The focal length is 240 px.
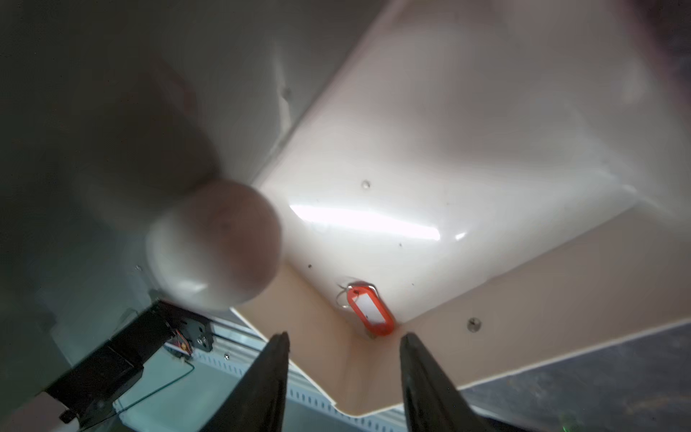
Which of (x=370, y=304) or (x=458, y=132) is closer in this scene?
(x=458, y=132)

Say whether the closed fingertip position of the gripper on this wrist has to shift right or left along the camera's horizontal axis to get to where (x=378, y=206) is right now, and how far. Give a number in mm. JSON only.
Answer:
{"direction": "right", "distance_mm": 23}

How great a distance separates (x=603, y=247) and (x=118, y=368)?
1.726 feet

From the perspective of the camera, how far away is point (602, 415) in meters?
0.252

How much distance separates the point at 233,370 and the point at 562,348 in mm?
482

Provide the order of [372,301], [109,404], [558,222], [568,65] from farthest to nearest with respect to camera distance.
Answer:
[109,404], [372,301], [558,222], [568,65]

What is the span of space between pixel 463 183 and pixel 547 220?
0.163 feet

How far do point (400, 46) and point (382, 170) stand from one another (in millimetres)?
59

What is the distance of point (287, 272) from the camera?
7.53 inches

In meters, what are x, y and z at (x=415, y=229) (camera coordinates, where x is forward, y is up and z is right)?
(0.156, -0.011, 0.048)

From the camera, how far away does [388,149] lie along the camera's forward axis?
0.140m

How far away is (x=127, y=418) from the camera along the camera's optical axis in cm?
71.6

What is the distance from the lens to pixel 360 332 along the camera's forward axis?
20.7cm

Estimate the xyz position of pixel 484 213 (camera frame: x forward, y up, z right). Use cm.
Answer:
(14.1, -0.1, 8.3)

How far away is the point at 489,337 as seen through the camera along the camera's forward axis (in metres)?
0.135

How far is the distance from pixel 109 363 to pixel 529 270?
500mm

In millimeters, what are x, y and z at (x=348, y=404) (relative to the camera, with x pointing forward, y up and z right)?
(169, -125, 5)

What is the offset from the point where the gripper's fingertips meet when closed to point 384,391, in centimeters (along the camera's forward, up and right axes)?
(6.7, -6.2, 2.8)

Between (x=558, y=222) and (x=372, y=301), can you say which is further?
(x=372, y=301)

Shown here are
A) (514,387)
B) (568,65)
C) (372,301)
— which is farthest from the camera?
(514,387)

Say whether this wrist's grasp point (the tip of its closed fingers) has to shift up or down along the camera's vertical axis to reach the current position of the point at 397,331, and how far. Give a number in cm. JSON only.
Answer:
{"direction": "down", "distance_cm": 3.8}

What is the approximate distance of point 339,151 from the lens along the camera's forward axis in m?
0.147

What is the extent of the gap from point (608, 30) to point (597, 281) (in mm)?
101

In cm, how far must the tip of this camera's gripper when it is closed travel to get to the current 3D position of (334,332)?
10.8

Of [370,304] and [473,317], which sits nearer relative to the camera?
[473,317]

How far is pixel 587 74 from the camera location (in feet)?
0.345

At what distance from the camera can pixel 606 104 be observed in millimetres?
108
